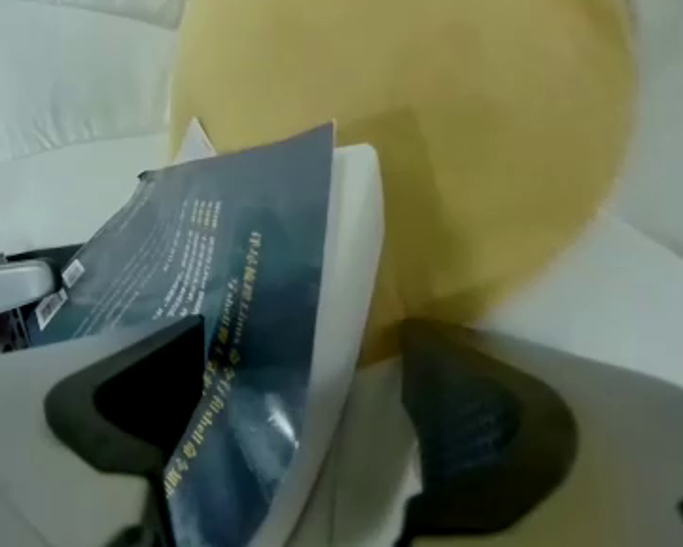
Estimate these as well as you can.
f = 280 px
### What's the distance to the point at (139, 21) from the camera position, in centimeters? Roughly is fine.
The depth is 18 cm.

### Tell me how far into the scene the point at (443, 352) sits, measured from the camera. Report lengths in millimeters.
It's 80 mm away.

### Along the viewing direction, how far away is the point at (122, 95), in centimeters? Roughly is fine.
Estimated at 22 cm.

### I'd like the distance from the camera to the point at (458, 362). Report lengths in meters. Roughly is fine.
Somewhere near 0.07 m.

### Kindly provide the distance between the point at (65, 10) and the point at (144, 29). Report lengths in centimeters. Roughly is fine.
I get 9 cm.

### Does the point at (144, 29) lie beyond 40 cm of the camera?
No

